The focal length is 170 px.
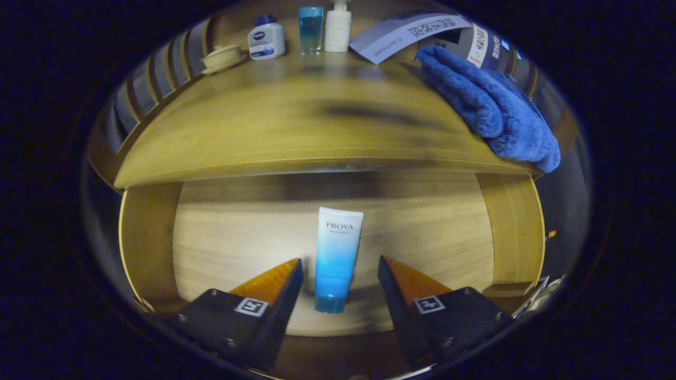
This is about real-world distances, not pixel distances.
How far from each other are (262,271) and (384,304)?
14.6 cm

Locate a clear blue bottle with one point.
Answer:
[310,29]

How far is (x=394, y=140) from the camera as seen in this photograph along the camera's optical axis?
0.10 metres

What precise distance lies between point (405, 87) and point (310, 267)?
242 mm

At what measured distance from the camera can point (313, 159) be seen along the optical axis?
0.09m

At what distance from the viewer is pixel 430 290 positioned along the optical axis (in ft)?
0.27

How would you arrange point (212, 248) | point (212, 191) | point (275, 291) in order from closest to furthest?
1. point (275, 291)
2. point (212, 248)
3. point (212, 191)

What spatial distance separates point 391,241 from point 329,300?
0.10 meters

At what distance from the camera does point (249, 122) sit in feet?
0.32

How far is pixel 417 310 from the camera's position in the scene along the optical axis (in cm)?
5.9

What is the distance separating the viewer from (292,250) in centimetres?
17.8

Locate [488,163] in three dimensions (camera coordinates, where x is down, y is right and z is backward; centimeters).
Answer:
(-3.1, 11.8, -10.0)

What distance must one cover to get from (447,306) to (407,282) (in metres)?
0.04

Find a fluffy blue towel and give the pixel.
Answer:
(486, 105)

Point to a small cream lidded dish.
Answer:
(222,57)

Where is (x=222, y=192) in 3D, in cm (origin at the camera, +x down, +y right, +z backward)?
(-0.7, -16.4, -19.7)

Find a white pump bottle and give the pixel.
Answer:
[338,27]

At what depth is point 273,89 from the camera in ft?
0.39

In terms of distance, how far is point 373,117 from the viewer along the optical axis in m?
0.10

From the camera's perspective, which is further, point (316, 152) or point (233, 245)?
point (233, 245)

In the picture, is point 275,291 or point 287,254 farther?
point 287,254

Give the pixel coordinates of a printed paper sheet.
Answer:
(406, 34)

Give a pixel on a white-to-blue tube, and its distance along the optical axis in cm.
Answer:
(336, 258), 14.8 cm
